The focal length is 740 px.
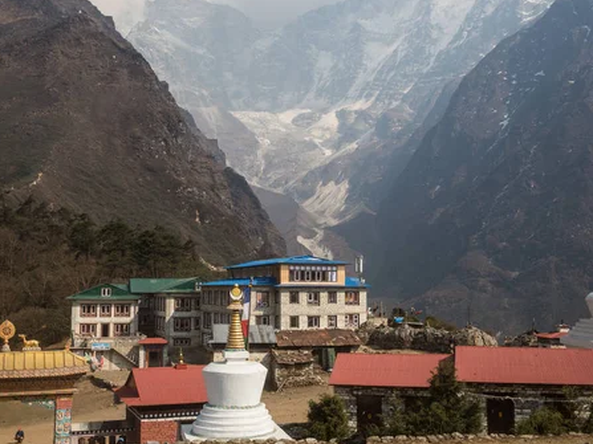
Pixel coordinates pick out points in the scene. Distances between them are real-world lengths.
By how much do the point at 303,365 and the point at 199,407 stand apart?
19.7m

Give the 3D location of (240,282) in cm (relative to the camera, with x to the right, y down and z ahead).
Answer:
(-450, 494, 5953)

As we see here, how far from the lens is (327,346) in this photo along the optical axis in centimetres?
5162

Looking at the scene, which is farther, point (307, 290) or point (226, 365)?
point (307, 290)

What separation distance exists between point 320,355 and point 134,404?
81.4 feet

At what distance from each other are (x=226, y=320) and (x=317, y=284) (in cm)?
822

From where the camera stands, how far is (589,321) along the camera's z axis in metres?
39.6

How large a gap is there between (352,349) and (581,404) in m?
25.3

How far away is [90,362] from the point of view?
192 feet

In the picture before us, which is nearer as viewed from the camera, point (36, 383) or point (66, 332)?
point (36, 383)

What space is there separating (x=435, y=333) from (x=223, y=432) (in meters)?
35.3

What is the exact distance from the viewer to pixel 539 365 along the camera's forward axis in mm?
29603

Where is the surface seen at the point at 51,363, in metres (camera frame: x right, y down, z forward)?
(-9.22, 5.33, 27.64)

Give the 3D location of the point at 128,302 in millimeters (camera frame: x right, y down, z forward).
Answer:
(-15190, 7302, 66375)

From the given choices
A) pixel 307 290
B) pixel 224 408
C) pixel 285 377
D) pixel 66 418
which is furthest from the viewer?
pixel 307 290

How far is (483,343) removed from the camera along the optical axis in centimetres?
5134

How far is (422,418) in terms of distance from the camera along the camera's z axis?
25.0 meters

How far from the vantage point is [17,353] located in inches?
1097

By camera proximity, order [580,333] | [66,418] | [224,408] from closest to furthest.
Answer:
[224,408] → [66,418] → [580,333]

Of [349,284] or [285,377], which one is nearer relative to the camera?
[285,377]

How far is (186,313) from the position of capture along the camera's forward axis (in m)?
67.2

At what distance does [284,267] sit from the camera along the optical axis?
61.4 meters

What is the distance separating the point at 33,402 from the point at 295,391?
21029 mm
